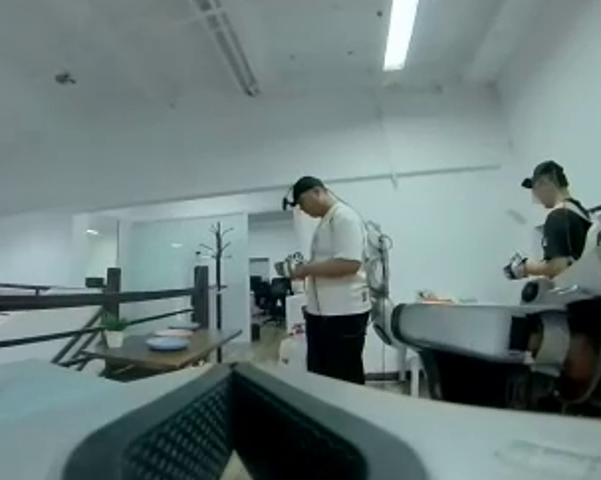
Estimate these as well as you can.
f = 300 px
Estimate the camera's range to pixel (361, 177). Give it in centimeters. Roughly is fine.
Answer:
336
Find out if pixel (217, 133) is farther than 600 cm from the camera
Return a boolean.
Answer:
False
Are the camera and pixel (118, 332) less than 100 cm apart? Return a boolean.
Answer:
False
